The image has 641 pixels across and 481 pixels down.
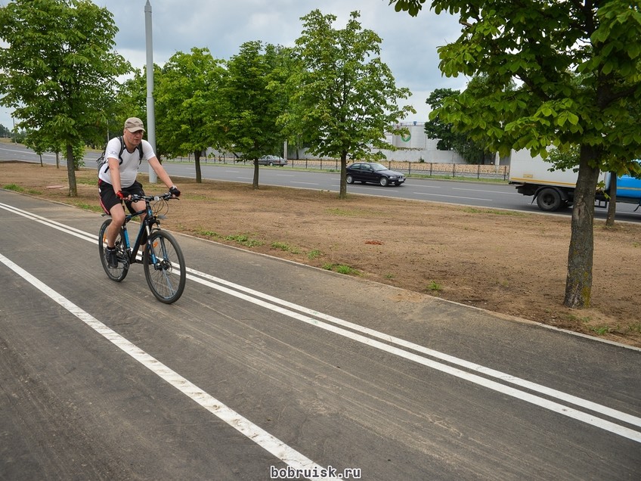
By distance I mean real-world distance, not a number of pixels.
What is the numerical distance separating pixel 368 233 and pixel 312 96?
11.2 meters

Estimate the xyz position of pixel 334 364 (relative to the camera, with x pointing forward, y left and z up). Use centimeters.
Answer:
(434, -12, -105)

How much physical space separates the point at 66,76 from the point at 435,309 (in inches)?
645

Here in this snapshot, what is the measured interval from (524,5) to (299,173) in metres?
42.9

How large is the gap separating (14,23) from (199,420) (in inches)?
738

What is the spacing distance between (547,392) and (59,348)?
4.11 m

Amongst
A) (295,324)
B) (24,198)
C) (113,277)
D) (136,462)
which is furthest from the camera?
(24,198)

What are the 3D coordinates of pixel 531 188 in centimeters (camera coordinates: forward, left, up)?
(2142, -878, 215)

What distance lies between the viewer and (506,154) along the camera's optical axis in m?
5.81

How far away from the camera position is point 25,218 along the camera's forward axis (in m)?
12.5

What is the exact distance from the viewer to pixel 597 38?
181 inches

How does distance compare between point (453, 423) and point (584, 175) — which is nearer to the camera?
point (453, 423)

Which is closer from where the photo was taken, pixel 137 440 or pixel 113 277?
pixel 137 440

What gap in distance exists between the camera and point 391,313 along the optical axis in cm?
577

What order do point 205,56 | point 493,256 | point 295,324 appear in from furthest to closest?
1. point 205,56
2. point 493,256
3. point 295,324

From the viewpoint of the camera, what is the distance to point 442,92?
73033 millimetres

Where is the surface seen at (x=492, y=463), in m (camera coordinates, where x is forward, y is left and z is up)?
(2.99, -1.00, -1.30)

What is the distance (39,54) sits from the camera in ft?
57.3

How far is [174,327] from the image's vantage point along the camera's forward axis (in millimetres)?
5151

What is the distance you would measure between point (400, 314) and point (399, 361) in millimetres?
1357

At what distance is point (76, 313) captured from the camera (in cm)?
550

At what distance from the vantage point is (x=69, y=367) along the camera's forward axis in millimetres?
4150

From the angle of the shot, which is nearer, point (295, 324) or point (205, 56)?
point (295, 324)
